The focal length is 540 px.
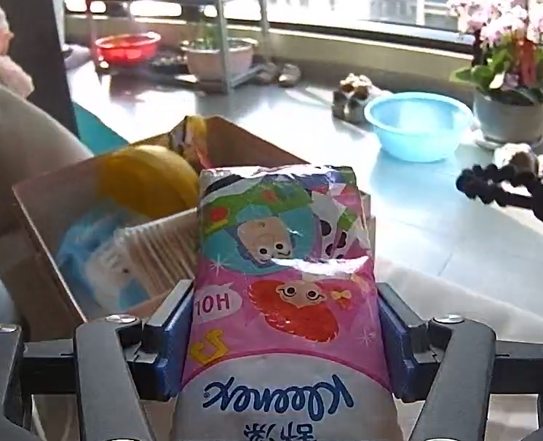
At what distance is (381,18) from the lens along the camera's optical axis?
7.253 feet

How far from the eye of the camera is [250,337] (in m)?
0.121

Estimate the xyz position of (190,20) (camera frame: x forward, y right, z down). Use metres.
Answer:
(2.598, -0.415, -1.004)

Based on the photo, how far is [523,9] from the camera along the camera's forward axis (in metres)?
1.485

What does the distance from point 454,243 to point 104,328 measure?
4.299 ft

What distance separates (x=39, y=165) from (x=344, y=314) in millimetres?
383

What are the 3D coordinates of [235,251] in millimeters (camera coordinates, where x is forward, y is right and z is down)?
(141, -9, 8)

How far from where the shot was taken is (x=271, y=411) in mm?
106

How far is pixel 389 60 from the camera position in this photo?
2074 mm

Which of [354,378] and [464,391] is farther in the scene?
[354,378]

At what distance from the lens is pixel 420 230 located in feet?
4.494

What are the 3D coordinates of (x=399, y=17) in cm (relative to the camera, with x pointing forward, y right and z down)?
(216.4, 55.0, -86.0)

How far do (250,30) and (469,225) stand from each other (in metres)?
1.499

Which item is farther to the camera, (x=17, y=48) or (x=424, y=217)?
(x=424, y=217)

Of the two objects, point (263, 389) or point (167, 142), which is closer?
point (263, 389)

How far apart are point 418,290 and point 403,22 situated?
2053 millimetres

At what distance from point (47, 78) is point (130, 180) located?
0.772 m

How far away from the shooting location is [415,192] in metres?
1.521

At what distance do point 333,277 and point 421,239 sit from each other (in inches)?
49.52

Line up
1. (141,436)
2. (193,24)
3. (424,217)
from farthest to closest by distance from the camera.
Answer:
(193,24)
(424,217)
(141,436)

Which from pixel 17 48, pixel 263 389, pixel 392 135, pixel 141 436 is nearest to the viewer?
pixel 141 436

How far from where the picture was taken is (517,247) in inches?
50.11

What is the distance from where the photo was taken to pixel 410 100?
1.788 m
